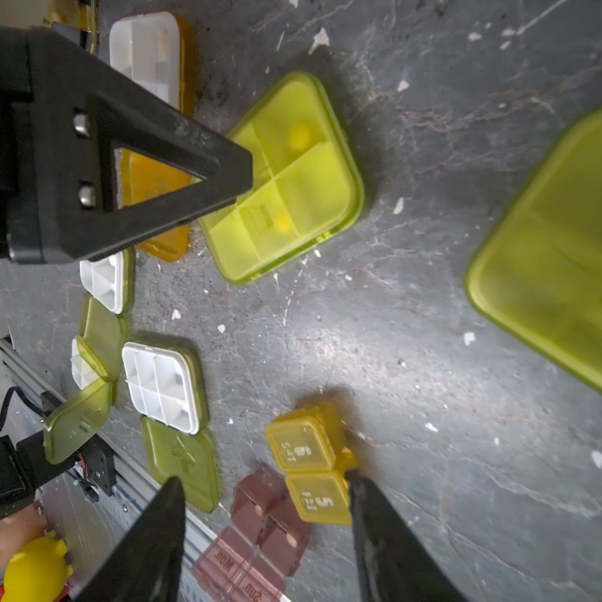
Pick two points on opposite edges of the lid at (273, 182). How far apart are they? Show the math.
Actual size ≈ 7.0 cm
Edges: (240, 122), (309, 248)
Size in pixels = √((309 - 240)² + (248 - 122)²) = 144 px
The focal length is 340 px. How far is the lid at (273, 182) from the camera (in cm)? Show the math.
Distance from the camera = focal length × actual size / size in pixels = 340 × 7.0 / 144 = 16.5 cm
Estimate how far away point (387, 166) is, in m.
0.157
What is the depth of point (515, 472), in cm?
15.2
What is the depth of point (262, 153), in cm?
17.1
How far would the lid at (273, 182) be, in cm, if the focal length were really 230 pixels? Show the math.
Distance from the camera = focal length × actual size / size in pixels = 230 × 7.0 / 144 = 11.2 cm
